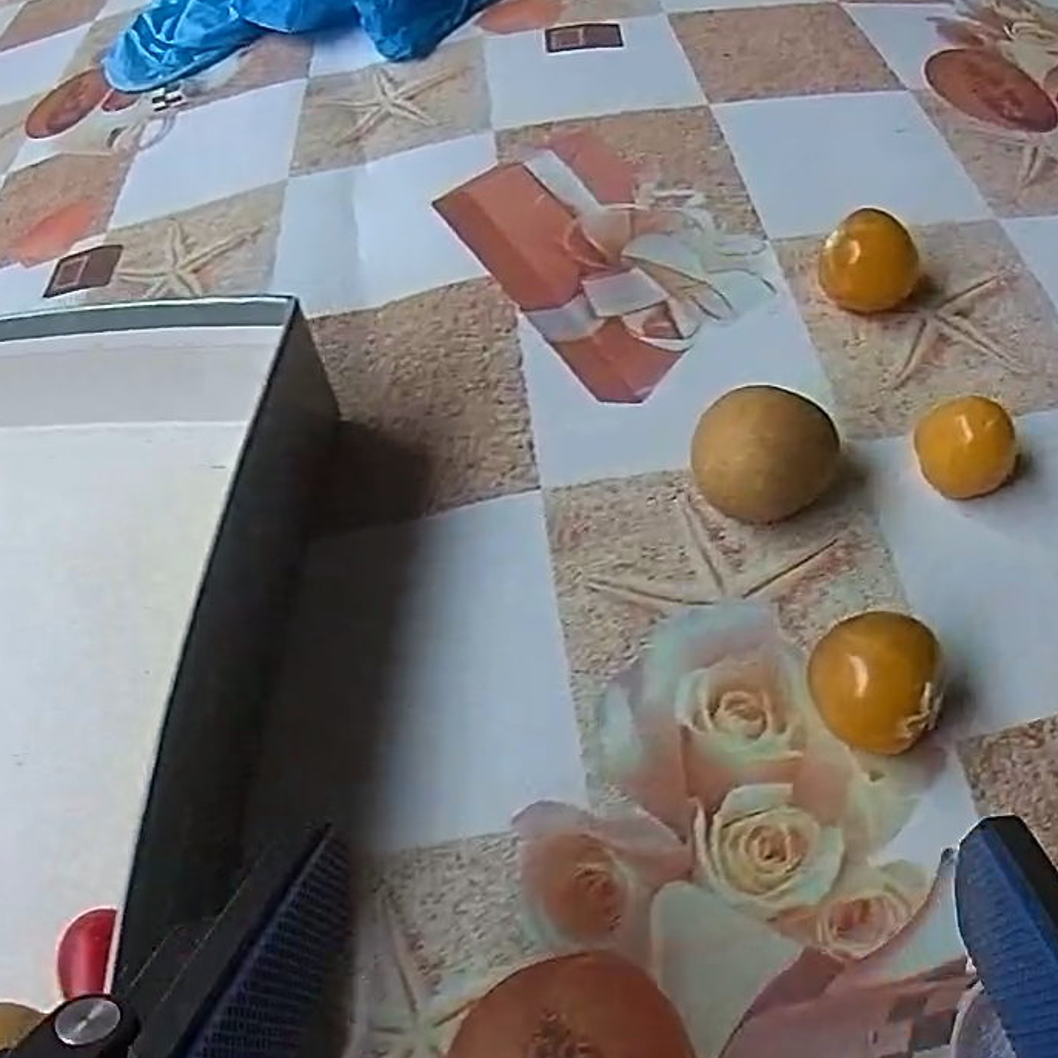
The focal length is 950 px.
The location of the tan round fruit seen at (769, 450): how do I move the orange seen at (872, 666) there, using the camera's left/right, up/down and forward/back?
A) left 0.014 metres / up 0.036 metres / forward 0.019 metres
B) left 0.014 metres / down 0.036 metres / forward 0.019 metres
A
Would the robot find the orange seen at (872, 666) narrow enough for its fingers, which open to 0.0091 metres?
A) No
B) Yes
A
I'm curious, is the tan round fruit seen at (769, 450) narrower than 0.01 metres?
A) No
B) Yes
A
